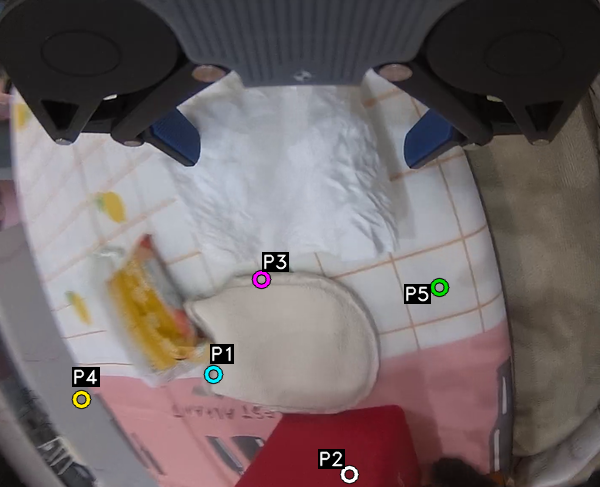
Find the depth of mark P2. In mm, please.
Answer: about 190 millimetres
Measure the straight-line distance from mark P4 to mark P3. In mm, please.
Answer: about 1614 millimetres
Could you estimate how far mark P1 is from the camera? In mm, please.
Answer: about 282 millimetres
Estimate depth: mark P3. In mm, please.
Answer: about 240 millimetres
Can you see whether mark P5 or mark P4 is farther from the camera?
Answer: mark P4
